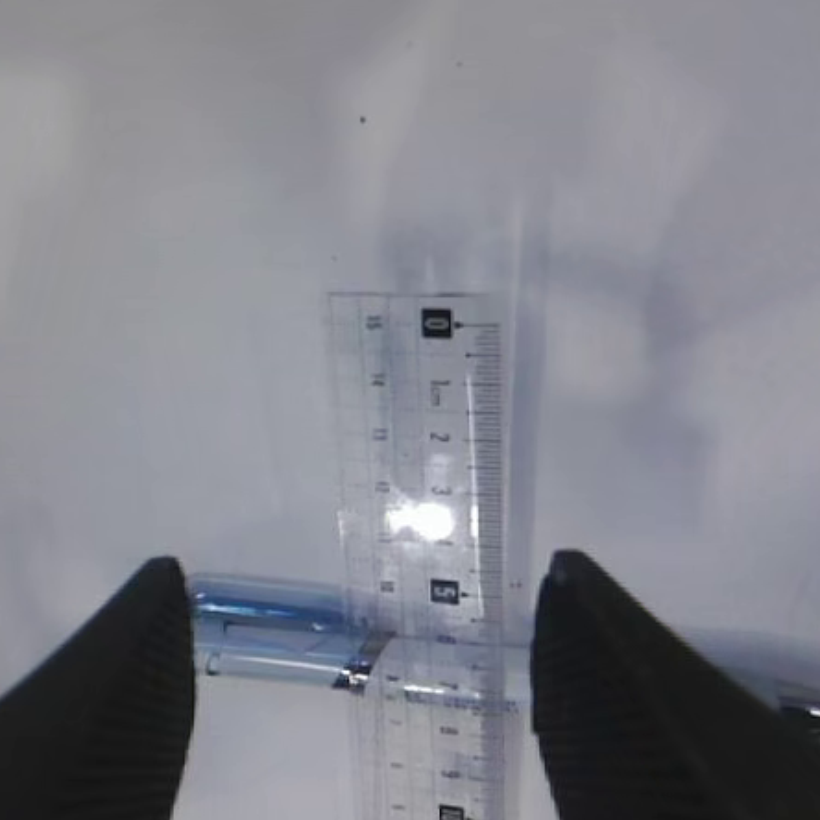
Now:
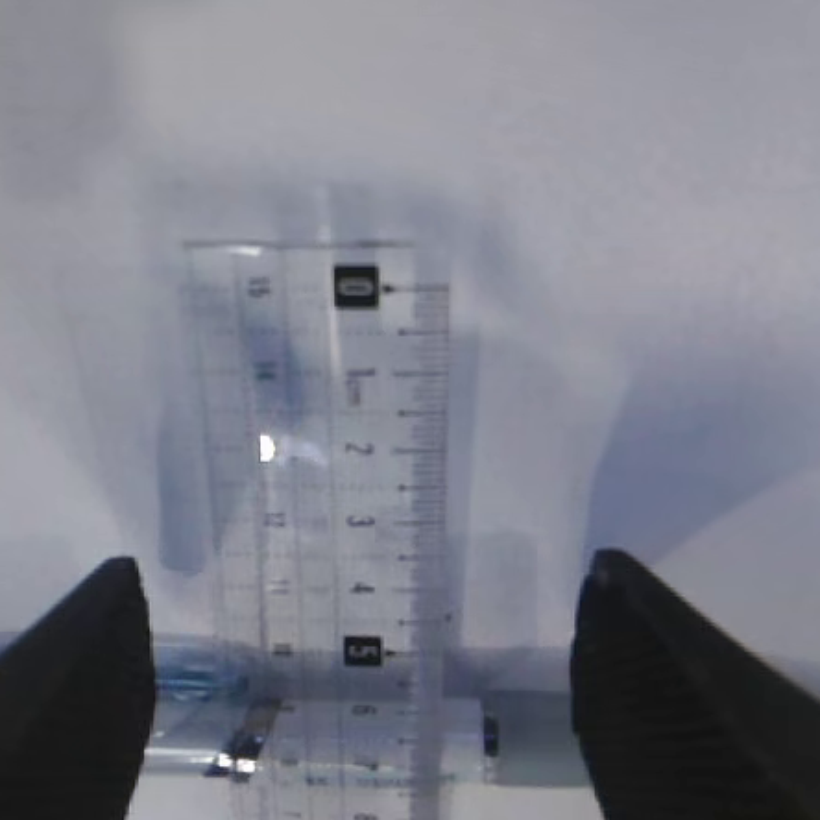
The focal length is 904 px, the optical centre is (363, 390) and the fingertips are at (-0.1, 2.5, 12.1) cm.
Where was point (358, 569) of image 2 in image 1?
[440, 527]
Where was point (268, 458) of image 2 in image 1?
[378, 442]
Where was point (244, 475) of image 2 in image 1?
[362, 454]
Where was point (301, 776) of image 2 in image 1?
[402, 691]
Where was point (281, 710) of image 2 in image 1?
[386, 635]
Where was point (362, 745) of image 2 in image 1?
[445, 668]
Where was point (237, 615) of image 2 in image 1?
[356, 558]
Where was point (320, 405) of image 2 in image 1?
[413, 405]
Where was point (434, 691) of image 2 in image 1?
[499, 628]
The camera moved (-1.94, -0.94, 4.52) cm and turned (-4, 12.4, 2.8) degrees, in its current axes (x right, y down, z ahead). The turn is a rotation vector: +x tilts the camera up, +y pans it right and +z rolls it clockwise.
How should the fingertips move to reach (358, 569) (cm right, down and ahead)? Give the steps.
Match in image 1: (440, 527)
Lens distortion: small
Without the rotation = (440, 527) rotated by (4, -12.4, -2.8) degrees = (249, 464)
Disparity in x = 249 - 358 = -109 px
Pixels from centre = 249 - 363 = -114 px
Depth = (focal length * move right - pixels from centre * move ahead) / disparity = (904 * (-1.94) - (-114) * 4.52) / (-109) = (-1753.76 - (-515.28)) / (-109) = -1238.48 / (-109) = 11.4 cm
Right of the camera = (x - centre x) * depth / focal length = (358 - 363) * 11.4 / 904 = -0.1 cm
Down from the camera = (y - centre y) * depth / focal length = (569 - 390) * 11.4 / 904 = 2.3 cm
Offset = (right, down, depth) - fingertips = (-0.1, 2.3, 11.4) - (-0.1, 2.5, 12.1) = (0.0, -0.2, -0.7) cm
Between the fingers? yes
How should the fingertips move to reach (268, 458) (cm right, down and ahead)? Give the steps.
Match in image 1: (378, 442)
Lens distortion: small
Without the rotation = (378, 442) rotated by (4, -12.4, -2.8) degrees = (181, 383)
Disparity in x = 181 - 268 = -87 px
Pixels from centre = 181 - 363 = -182 px
Depth = (focal length * move right - pixels from centre * move ahead) / disparity = (904 * (-1.94) - (-182) * 4.52) / (-87) = (-1753.76 - (-822.64)) / (-87) = -931.12 / (-87) = 10.7 cm
Right of the camera = (x - centre x) * depth / focal length = (268 - 363) * 10.7 / 904 = -1.1 cm
Down from the camera = (y - centre y) * depth / focal length = (458 - 390) * 10.7 / 904 = 0.8 cm
Offset = (right, down, depth) - fingertips = (-1.1, 0.8, 10.7) - (-0.1, 2.5, 12.1) = (-1.0, -1.7, -1.4) cm
Between the fingers? no
